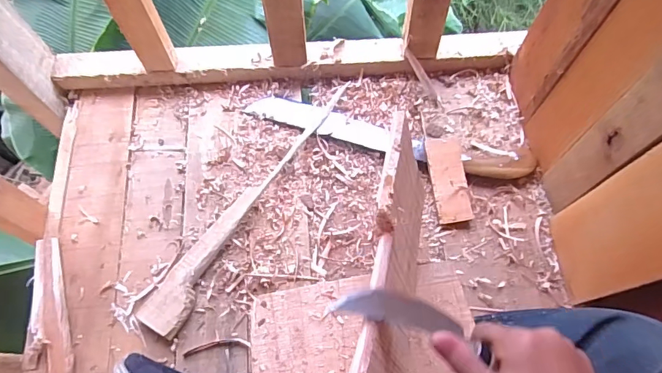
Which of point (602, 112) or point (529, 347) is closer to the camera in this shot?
point (529, 347)

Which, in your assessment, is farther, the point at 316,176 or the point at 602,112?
the point at 316,176

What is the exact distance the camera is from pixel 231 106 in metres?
0.70

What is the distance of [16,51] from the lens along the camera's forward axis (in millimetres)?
600

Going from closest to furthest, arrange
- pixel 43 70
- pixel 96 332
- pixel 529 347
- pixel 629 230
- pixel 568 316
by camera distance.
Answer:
pixel 529 347 → pixel 568 316 → pixel 629 230 → pixel 96 332 → pixel 43 70

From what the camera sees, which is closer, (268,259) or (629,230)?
(629,230)

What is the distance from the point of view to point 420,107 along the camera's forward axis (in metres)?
0.70

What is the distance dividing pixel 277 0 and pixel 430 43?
0.784ft

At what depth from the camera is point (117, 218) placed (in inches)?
24.83

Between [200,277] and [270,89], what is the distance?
307mm

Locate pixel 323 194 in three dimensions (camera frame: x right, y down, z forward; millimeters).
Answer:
(-10, 12, 641)

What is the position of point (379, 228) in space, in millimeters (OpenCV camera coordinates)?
(36, 31, 328)

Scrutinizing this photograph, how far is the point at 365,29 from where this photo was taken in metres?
2.00

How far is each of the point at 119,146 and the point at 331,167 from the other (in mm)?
323

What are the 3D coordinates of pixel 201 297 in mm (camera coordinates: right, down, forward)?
(-171, 146, 586)

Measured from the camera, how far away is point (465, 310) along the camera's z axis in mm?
408

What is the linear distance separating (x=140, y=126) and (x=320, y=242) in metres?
0.34

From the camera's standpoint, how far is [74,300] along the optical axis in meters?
0.58

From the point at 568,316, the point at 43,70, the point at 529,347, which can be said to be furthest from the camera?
the point at 43,70

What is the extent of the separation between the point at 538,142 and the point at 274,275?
41.9 cm

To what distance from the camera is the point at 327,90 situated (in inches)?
27.84

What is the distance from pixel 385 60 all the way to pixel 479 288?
36.7cm

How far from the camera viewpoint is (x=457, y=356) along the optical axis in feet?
0.97
